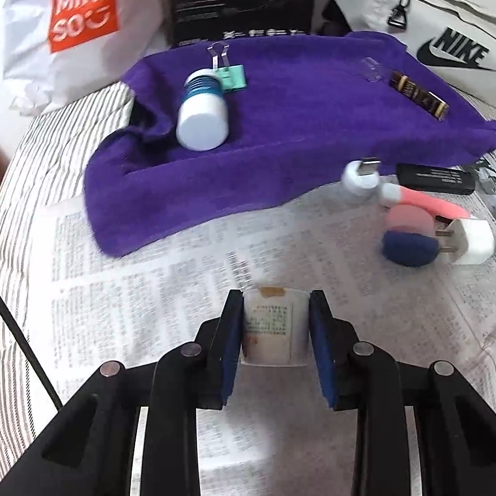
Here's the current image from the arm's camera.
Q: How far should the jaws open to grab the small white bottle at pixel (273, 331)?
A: My estimate is 2.5 centimeters.
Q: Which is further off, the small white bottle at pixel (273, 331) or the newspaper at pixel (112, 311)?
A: The more distant is the newspaper.
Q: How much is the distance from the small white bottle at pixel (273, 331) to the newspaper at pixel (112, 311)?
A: Straight line: 9.9 centimeters.
